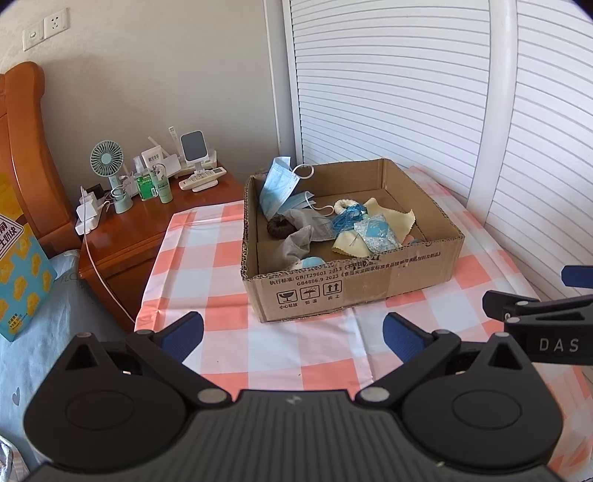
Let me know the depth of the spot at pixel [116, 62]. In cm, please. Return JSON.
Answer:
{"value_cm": 57.6}
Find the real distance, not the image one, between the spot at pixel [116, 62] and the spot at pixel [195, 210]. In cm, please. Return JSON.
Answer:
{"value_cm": 61.4}
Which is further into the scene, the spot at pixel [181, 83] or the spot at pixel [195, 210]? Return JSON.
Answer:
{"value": "spot at pixel [181, 83]"}
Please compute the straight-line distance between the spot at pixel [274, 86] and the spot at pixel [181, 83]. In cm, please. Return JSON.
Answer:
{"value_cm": 33.5}
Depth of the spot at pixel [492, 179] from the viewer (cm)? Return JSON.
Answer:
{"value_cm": 38.3}
